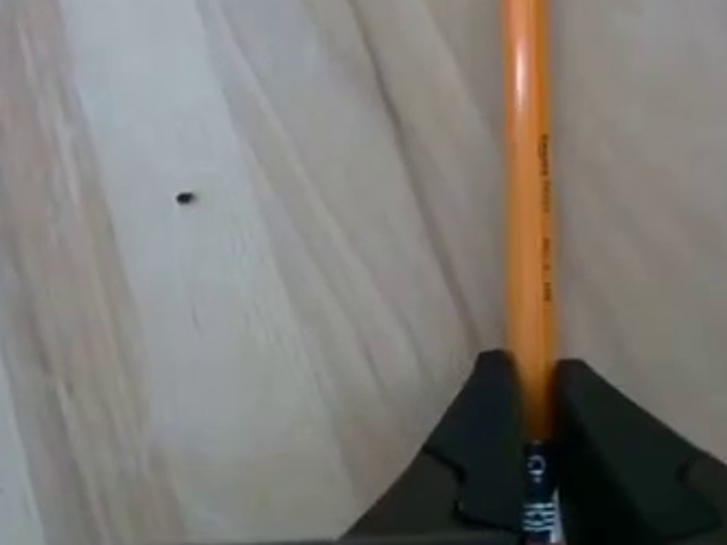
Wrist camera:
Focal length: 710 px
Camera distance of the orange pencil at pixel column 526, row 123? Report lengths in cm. Its depth is about 10.7 cm.
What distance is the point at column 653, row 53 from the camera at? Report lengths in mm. That's 108 mm.
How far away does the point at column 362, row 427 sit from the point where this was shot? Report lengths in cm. Depth: 10.7 cm.
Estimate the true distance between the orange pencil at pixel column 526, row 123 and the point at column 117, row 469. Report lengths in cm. I get 8.0 cm.
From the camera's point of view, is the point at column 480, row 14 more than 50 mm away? yes
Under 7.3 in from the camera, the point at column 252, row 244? yes
